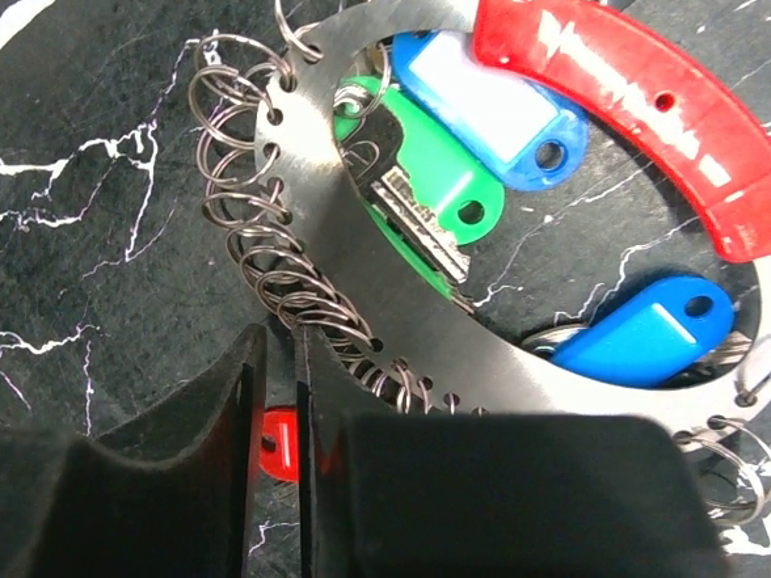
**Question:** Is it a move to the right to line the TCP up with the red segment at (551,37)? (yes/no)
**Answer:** yes

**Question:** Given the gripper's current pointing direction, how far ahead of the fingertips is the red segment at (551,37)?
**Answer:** roughly 22 millimeters

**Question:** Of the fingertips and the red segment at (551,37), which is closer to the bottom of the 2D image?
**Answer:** the fingertips

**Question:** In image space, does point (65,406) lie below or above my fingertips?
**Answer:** below

